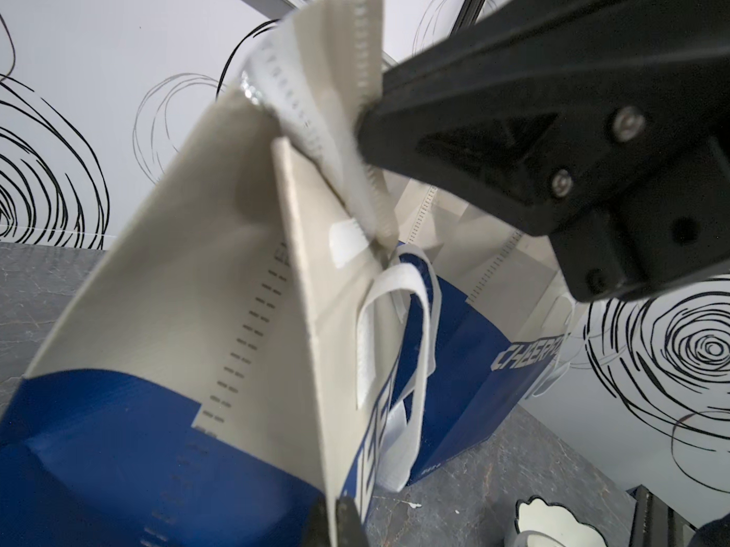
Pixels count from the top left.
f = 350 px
In gripper coordinates, how is the bag near (200, 406) offset from the fingertips?
0.037 metres to the left, then 0.022 metres up, then 0.014 metres forward
